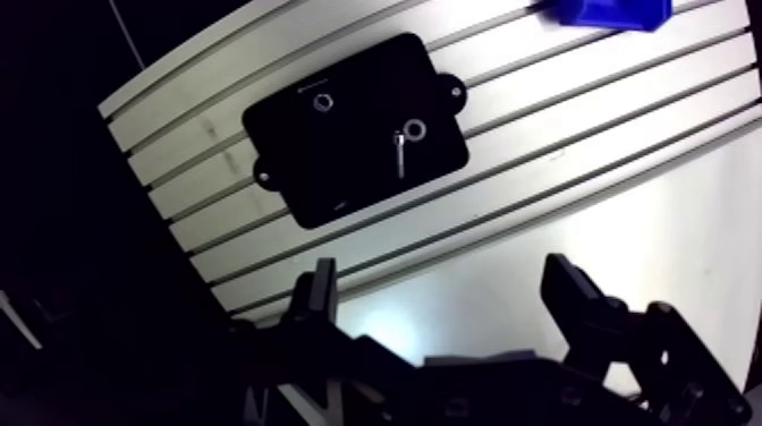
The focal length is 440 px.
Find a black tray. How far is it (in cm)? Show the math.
Pixel: (329, 170)
Edge pixels: (254, 172), (465, 87)
Apparent size = √((465 − 254)² + (172 − 87)²) = 227 px
True size ≈ 23.9 cm
Depth = focal length × true size / apparent size = 440 × 23.9 / 227 = 46.3 cm
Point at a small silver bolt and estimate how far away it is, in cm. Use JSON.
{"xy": [400, 155], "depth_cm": 44.4}
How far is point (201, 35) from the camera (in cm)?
40.9
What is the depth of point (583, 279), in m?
0.14
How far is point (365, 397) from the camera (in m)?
0.10
